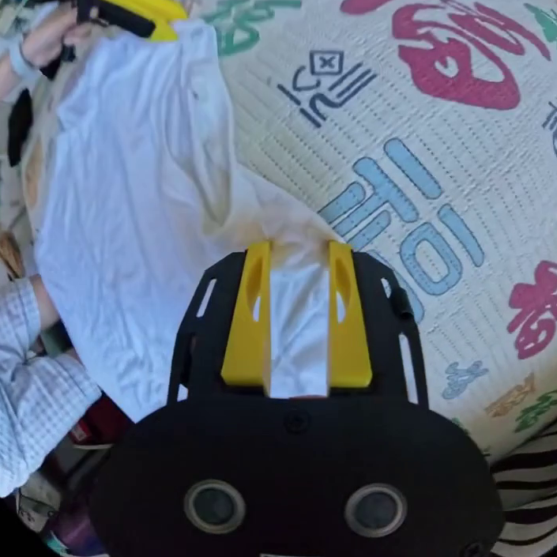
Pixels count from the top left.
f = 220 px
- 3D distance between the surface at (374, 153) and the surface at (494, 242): 12 centimetres.
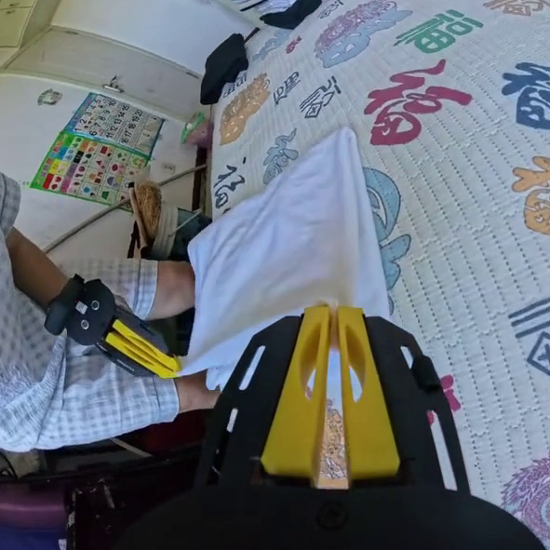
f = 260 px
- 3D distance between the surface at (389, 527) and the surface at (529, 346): 15 centimetres.
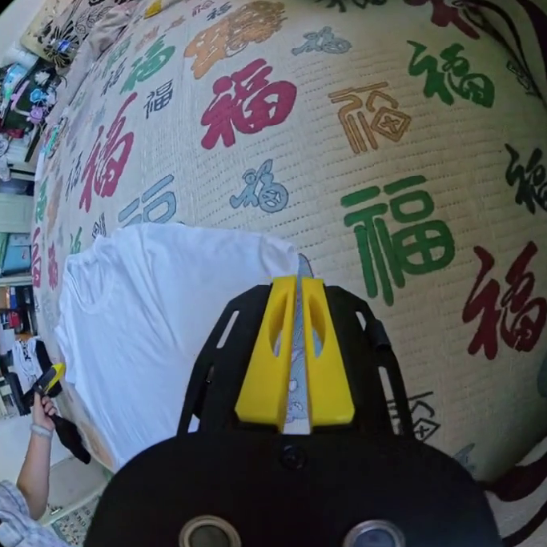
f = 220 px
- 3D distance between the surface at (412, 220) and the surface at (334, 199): 7 centimetres.
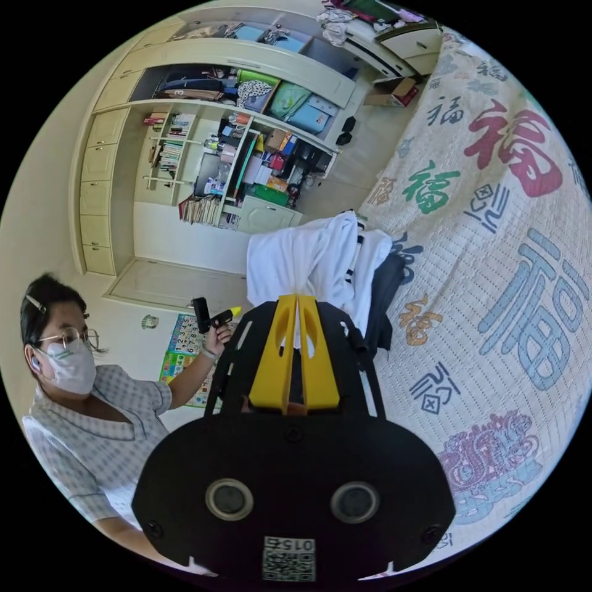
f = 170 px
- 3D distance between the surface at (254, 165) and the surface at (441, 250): 180 centimetres.
